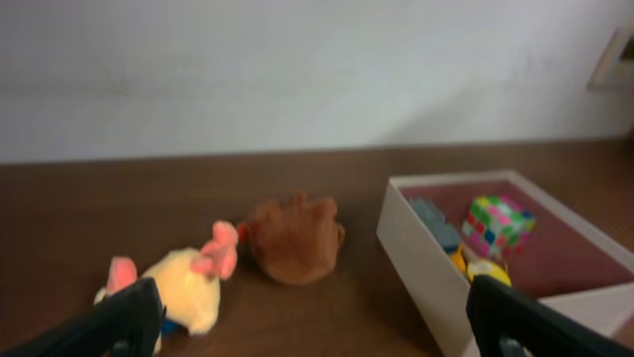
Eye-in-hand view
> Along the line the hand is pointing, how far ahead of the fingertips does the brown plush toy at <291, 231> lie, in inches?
8.5 inches.
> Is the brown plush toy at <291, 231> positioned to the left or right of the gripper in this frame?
Left.
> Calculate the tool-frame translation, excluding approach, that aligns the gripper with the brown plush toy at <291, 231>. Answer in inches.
1.1 inches left, then 5.1 inches down.
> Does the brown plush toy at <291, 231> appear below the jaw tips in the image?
No.
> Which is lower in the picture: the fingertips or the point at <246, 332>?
The point at <246, 332>.
